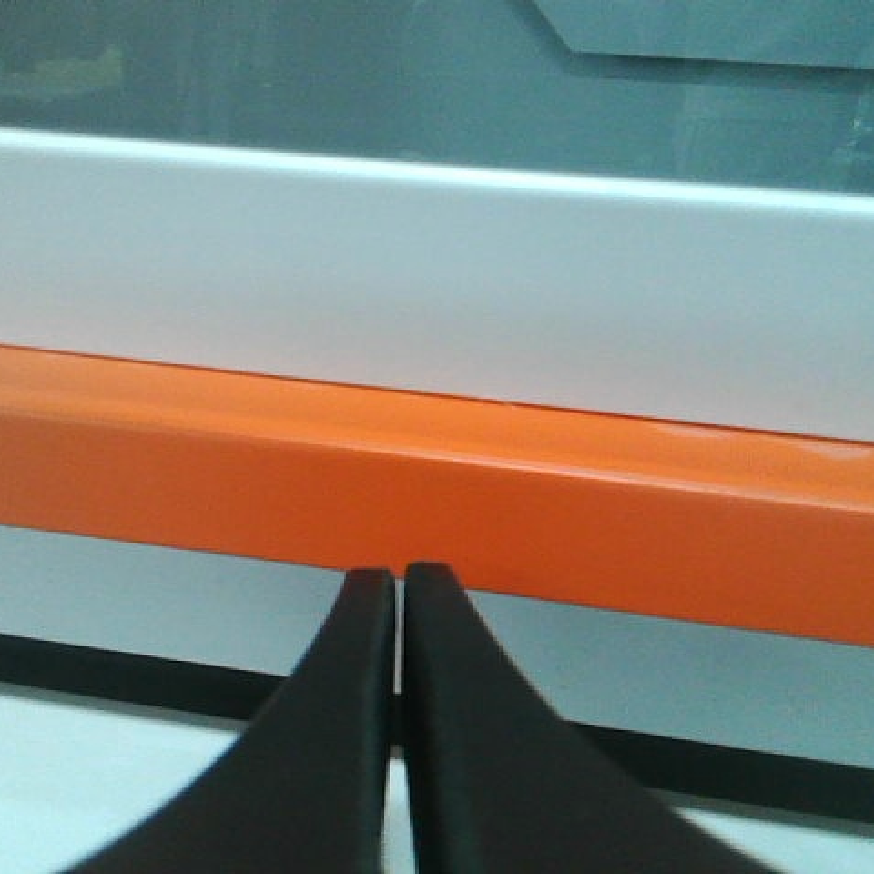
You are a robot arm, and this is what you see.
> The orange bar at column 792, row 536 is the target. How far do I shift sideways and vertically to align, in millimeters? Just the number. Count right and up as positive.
(56, 7)
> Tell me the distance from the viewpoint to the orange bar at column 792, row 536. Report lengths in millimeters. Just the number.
130
